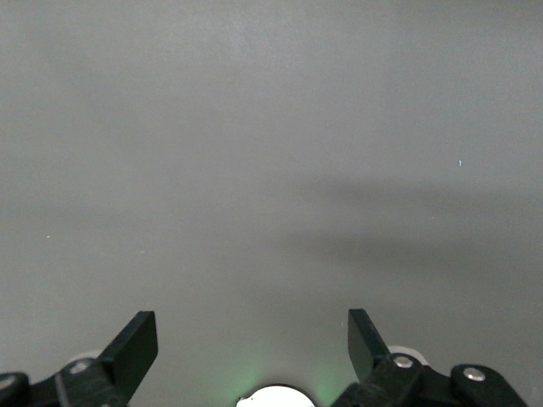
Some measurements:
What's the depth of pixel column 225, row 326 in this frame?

It's about 62.6 cm away.

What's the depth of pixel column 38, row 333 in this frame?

It's about 69.5 cm away.

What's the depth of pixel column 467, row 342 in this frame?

It's about 57.2 cm away.

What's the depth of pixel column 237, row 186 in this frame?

It's about 53.5 cm away.

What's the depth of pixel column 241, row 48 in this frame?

It's about 46.8 cm away.

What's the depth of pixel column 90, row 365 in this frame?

It's about 10.9 cm away.

